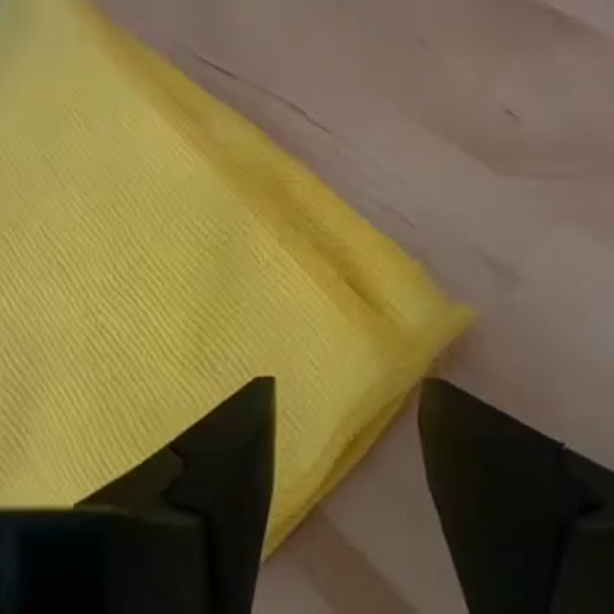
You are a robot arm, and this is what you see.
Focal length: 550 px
**Question:** In the approach direction, what's the distance between the fingertips and the yellow towel at (69, 258)? Answer in centimeters. Answer in a sentence.
**Answer:** To be level with the yellow towel at (69, 258), the gripper must still advance 6.9 cm.

**Question:** Quick one: lateral offset from the jaws to the yellow towel at (69, 258)? Answer in centimeters. Answer in a sentence.
**Answer:** The arm's lateral step to align the jaws with the yellow towel at (69, 258) is 8.5 cm left.

